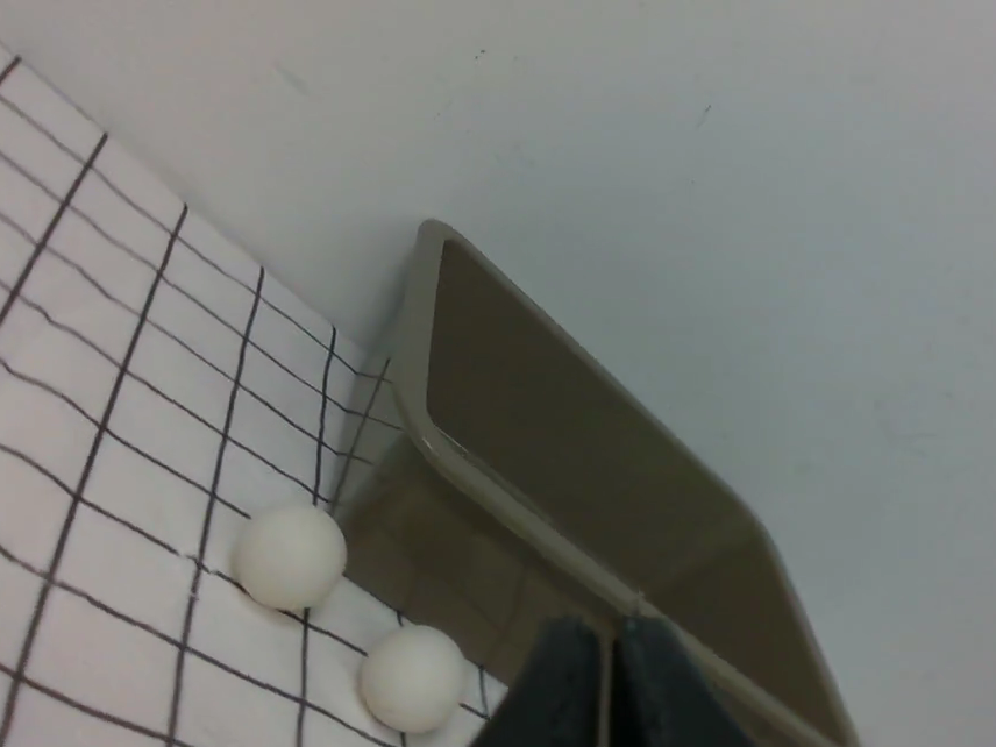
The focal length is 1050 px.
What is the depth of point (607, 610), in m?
0.44
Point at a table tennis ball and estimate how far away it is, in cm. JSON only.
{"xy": [290, 542], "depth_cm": 39.5}
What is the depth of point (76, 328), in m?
0.42
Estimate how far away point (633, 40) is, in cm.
53.0
